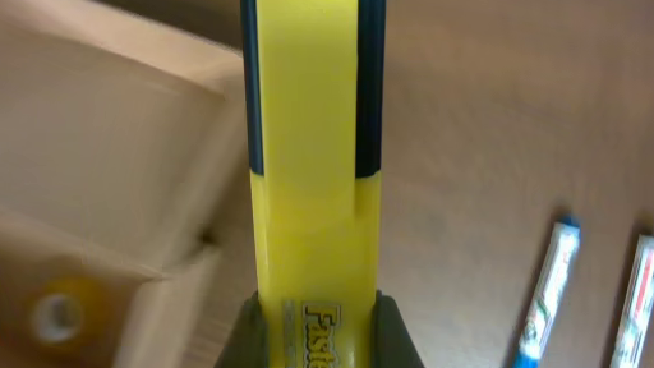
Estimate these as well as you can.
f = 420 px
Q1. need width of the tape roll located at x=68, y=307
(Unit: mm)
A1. 64mm

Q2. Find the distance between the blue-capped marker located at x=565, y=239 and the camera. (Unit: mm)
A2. 291mm

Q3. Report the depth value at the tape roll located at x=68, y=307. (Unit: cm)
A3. 33.1cm

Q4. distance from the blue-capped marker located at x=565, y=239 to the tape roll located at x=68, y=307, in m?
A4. 0.384m

